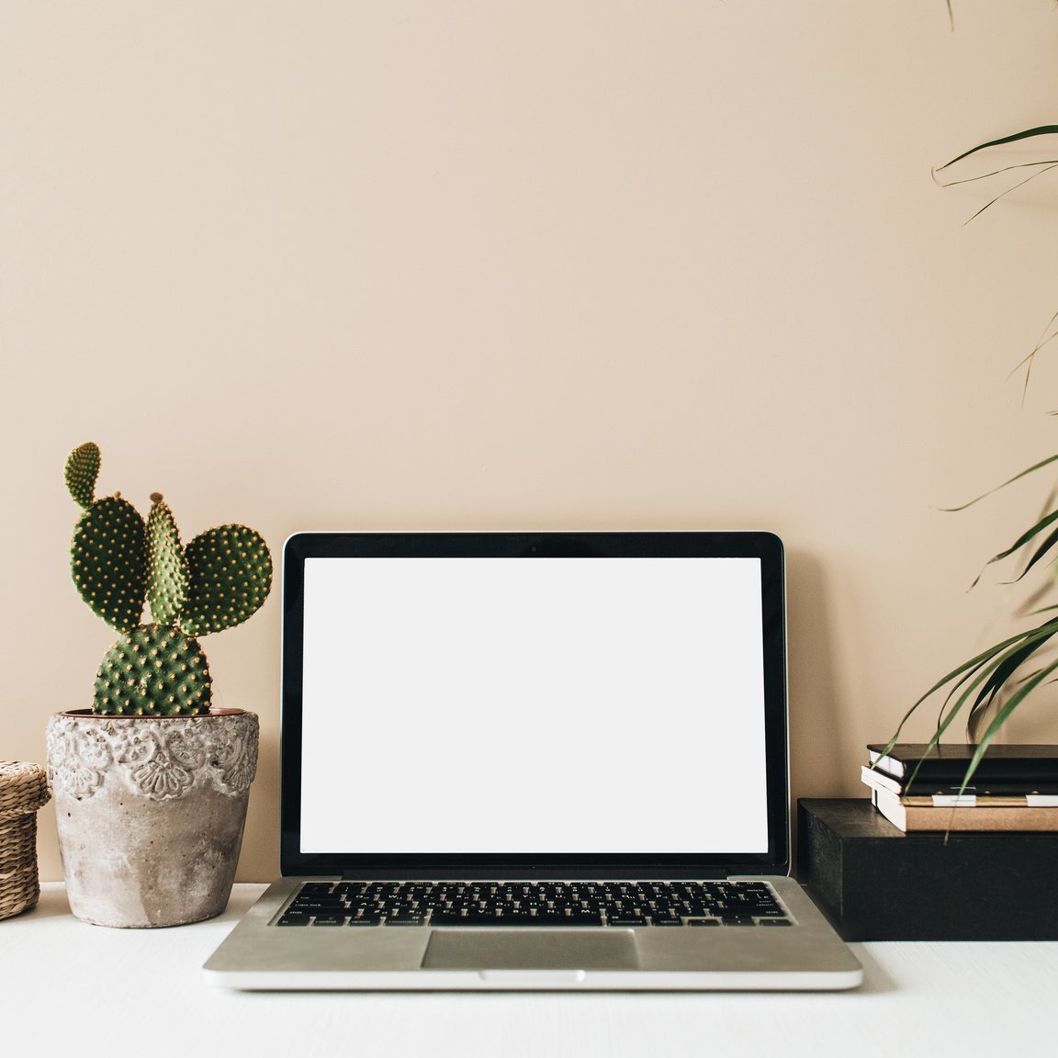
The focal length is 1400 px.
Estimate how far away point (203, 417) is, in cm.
93.1
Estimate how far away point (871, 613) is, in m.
0.916
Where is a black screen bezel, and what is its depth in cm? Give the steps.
Pixel: (538, 547)
Endpoints: (285, 700), (784, 700)
Apparent size = 784 − 285 = 499 px
Actual size ≈ 31.2 cm
Distance = focal length × actual size / apparent size = 1400 × 31.2 / 499 = 87.5 cm
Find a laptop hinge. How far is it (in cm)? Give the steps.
Pixel: (547, 874)
Endpoints: (343, 874), (728, 874)
Apparent size = 728 − 343 = 385 px
Actual size ≈ 23.6 cm
Distance = focal length × actual size / apparent size = 1400 × 23.6 / 385 = 85.8 cm
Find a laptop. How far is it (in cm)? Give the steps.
Pixel: (533, 770)
Endpoints: (284, 764), (786, 774)
Apparent size = √((786 − 284)² + (774 − 764)²) = 502 px
Actual size ≈ 31.0 cm
Distance = focal length × actual size / apparent size = 1400 × 31.0 / 502 = 86.5 cm
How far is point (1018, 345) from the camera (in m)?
0.923
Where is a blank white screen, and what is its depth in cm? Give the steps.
Pixel: (534, 707)
Endpoints: (305, 703), (762, 707)
Apparent size = √((762 − 305)² + (707 − 703)²) = 457 px
Actual size ≈ 28.5 cm
Distance = focal length × actual size / apparent size = 1400 × 28.5 / 457 = 87.3 cm
